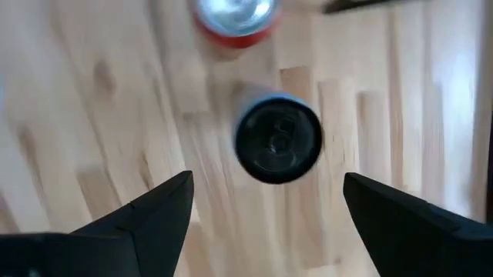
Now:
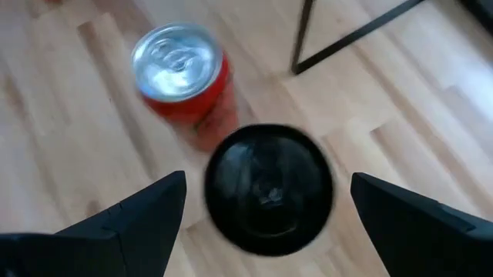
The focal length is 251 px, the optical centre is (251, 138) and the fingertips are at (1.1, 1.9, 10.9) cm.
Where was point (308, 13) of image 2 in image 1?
out of view
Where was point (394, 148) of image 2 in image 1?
[367, 115]
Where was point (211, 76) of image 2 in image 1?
[257, 26]
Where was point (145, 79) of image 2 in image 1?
[205, 0]
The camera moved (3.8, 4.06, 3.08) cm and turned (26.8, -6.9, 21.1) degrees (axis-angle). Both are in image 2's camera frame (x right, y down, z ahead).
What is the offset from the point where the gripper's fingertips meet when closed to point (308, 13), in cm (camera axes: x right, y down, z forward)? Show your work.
In image 1: out of view, so can't triangulate
Estimated depth ≈ 18.9 cm
Right of the camera = (x - centre x) × depth / focal length = (308 - 251) × 18.9 / 251 = 4.3 cm
Down from the camera = (y - centre y) × depth / focal length = (13 - 138) × 18.9 / 251 = -9.4 cm
From the fingertips = (right, down, depth) - fingertips = (4.3, -9.4, 18.9) - (1.1, 1.9, 10.9) = (3.2, -11.3, 8.0) cm
Between the fingers? no
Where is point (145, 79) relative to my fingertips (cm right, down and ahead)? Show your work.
In image 1: (205, 0)
Lens distortion: small
Without the rotation = (205, 0) rotated by (-26.8, 6.9, -21.1) degrees = (218, 145)
Parallax in x = 218 - 145 = 73 px
Pixels from centre = 218 - 251 = -33 px
Depth = (focal length × move right - pixels from centre × move ahead) / parallax = (251 × 3.8 - (-33) × 3.08) / 73 = (953.8 - (-101.64)) / 73 = 1055.44 / 73 = 14.5 cm
Right of the camera = (x - centre x) × depth / focal length = (145 - 251) × 14.5 / 251 = -6.1 cm
Down from the camera = (y - centre y) × depth / focal length = (79 - 138) × 14.5 / 251 = -3.4 cm
From the fingertips = (right, down, depth) - fingertips = (-6.1, -3.4, 14.5) - (1.1, 1.9, 10.9) = (-7.2, -5.3, 3.6) cm
Between the fingers? no
